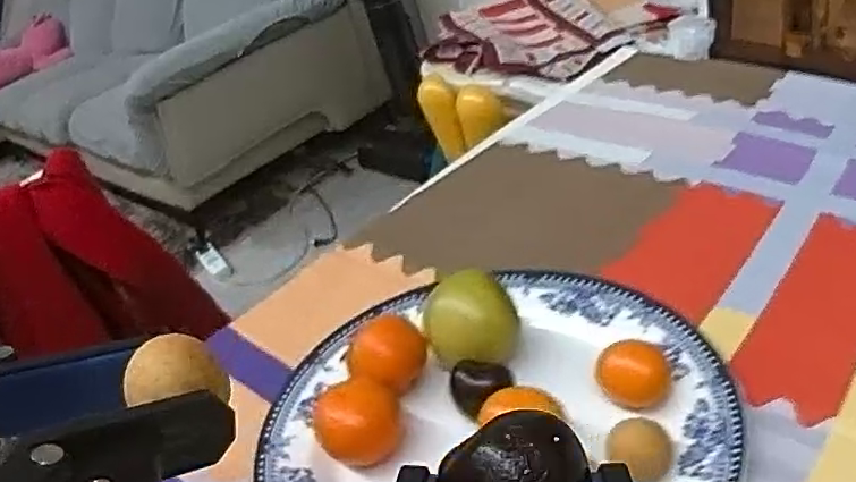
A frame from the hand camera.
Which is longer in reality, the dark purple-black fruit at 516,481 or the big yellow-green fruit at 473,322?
The big yellow-green fruit.

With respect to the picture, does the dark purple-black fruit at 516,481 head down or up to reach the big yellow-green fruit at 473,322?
Up.

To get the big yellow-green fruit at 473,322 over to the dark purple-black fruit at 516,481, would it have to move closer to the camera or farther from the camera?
Closer.

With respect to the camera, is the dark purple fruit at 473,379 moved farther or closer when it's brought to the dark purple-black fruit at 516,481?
Closer.

